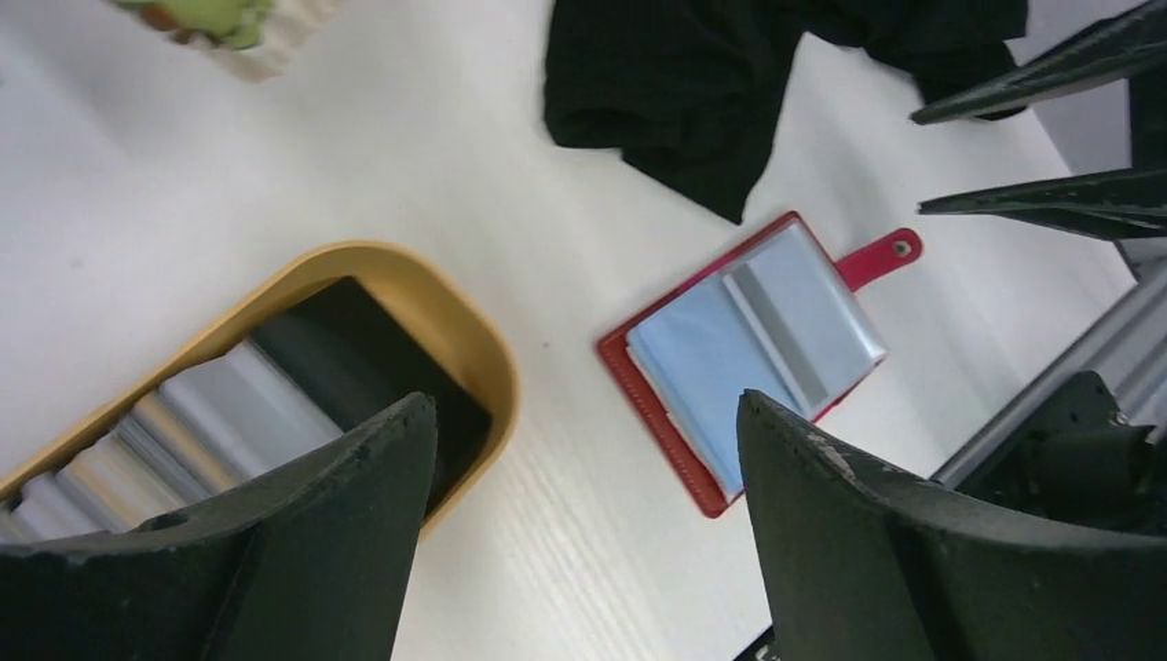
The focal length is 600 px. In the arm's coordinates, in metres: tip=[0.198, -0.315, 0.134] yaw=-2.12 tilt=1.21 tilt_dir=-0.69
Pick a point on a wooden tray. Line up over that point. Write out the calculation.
Wooden tray: pixel (423, 302)
Going straight down, the gripper lands at: (507, 446)
Offset right in the picture: about -0.034 m
Offset up in the picture: about 0.059 m
Picture right, in the arm's axes = (cos(yaw), sin(yaw)) = (cos(-2.12), sin(-2.12)) = (-0.522, -0.853)
Picture up, in the arm's axes = (-sin(yaw), cos(yaw)) = (0.853, -0.522)
Move = offset right * picture right + offset up * picture up = -0.034 * (-0.522, -0.853) + 0.059 * (0.853, -0.522) = (0.068, -0.002) m
New position = tip + move = (0.198, -0.315) + (0.068, -0.002) = (0.266, -0.317) m
Distance to move = sqrt(0.068^2 + (-0.002)^2) = 0.068 m
Lined up before moving (within 0.02 m)? 0.068 >= 0.02, so no
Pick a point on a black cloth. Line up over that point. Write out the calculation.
Black cloth: pixel (666, 68)
Going straight down, the gripper lands at: (507, 446)
Offset right in the picture: about 0.078 m
Offset up in the picture: about 0.202 m
Picture right, in the arm's axes = (cos(yaw), sin(yaw)) = (cos(-2.12), sin(-2.12)) = (-0.522, -0.853)
Picture up, in the arm's axes = (-sin(yaw), cos(yaw)) = (0.853, -0.522)
Move = offset right * picture right + offset up * picture up = 0.078 * (-0.522, -0.853) + 0.202 * (0.853, -0.522) = (0.132, -0.172) m
New position = tip + move = (0.198, -0.315) + (0.132, -0.172) = (0.330, -0.487) m
Distance to move = sqrt(0.132^2 + (-0.172)^2) = 0.217 m
Lined up before moving (within 0.02 m)? 0.217 >= 0.02, so no
